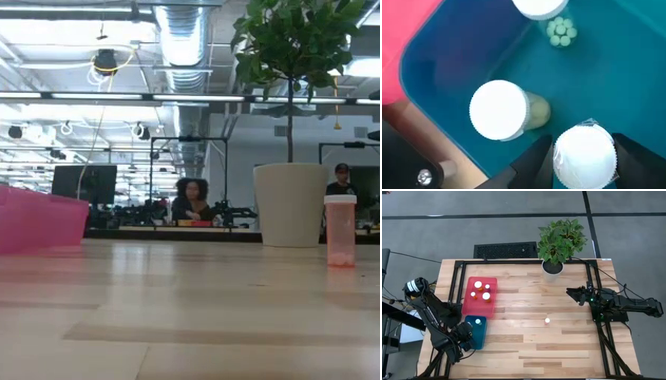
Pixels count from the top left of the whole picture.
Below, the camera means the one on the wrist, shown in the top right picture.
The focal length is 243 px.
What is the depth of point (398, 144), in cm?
15.9
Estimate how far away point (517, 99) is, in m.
0.10
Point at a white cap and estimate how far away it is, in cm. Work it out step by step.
Pixel: (574, 179)
Edges: (554, 172), (613, 145)
Size in pixels = sqrt((613 - 554)^2 + (172 - 145)^2) = 65 px
Physical size ≈ 2.5 cm
Distance = focal length * physical size / size in pixels = 243 * 2.5 / 65 = 9.3 cm
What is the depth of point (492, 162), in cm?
11.4
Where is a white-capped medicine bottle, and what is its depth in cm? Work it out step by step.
Pixel: (585, 157)
Edges: (554, 172), (613, 145)
Size in pixels = sqrt((613 - 554)^2 + (172 - 145)^2) = 65 px
Physical size ≈ 2.5 cm
Distance = focal length * physical size / size in pixels = 243 * 2.5 / 65 = 9.3 cm
